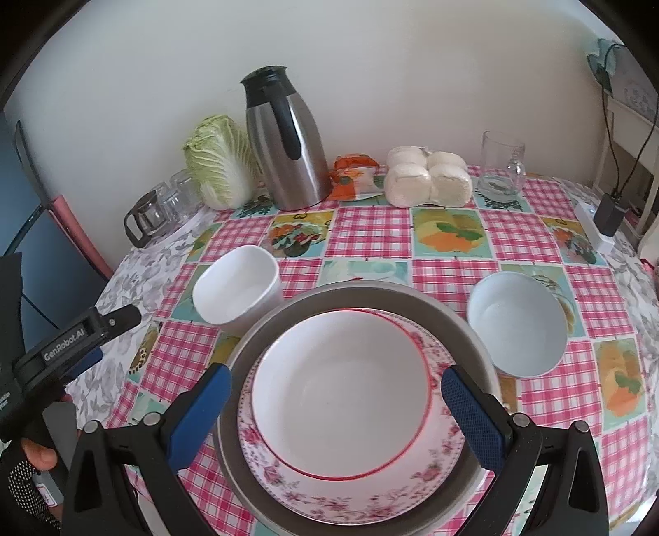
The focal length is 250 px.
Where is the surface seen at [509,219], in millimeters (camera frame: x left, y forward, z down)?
(-288, 330, -117)

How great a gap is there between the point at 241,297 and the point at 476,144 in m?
0.575

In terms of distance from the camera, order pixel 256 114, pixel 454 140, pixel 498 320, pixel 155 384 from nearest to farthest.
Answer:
1. pixel 498 320
2. pixel 155 384
3. pixel 256 114
4. pixel 454 140

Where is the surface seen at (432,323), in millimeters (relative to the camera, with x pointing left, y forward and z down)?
(-83, 200, 28)

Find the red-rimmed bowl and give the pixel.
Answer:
(342, 392)

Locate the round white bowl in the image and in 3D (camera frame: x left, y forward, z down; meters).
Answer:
(517,324), at (-0.188, 0.208, 0.035)

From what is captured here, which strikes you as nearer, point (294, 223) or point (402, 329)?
point (402, 329)

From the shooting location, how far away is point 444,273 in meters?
0.298

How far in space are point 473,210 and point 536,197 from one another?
0.565 feet

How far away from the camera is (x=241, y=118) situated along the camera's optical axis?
47.8 centimetres

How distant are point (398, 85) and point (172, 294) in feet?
1.971

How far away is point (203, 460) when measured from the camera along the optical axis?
0.203 meters

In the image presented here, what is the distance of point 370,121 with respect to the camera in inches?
18.08

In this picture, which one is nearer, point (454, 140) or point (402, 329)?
point (402, 329)

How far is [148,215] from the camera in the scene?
0.500 m

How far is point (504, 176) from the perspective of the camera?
1.057 feet

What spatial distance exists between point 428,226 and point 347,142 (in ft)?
1.014

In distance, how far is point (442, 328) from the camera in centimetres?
19.4

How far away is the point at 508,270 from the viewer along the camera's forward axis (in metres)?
0.278
